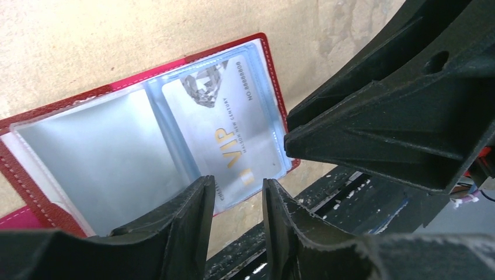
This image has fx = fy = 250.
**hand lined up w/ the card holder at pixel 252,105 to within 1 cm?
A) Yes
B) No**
B

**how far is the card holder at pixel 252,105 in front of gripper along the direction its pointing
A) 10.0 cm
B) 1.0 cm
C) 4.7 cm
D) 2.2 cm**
C

